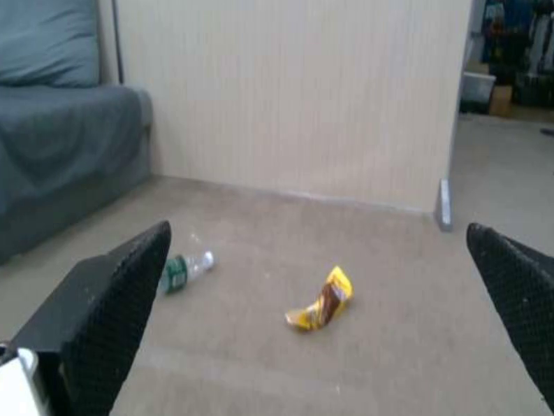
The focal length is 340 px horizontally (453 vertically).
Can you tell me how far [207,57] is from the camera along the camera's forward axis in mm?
1430

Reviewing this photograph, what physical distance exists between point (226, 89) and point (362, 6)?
0.589m

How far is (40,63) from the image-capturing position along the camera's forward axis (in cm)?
131.1

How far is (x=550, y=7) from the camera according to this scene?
16.252ft

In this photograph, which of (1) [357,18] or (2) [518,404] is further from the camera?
(1) [357,18]

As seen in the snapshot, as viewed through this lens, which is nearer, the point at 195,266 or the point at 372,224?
the point at 195,266

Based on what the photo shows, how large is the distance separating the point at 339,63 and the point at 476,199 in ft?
2.586

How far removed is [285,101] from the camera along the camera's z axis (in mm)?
1404

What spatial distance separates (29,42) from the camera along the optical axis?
1313 millimetres

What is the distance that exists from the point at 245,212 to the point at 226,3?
2.030 feet

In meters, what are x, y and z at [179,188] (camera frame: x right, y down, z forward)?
(-0.411, -0.062, 1.469)

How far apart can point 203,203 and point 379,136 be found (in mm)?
717

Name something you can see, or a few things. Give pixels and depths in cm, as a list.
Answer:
- bottle (184, 271): 88.2 cm

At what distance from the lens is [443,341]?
741 millimetres

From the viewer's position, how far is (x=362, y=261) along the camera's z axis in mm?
1024

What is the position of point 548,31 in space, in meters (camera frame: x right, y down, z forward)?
(3.985, -1.946, 4.917)

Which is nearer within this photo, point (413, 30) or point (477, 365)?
point (477, 365)

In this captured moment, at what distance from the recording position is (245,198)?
4.644ft
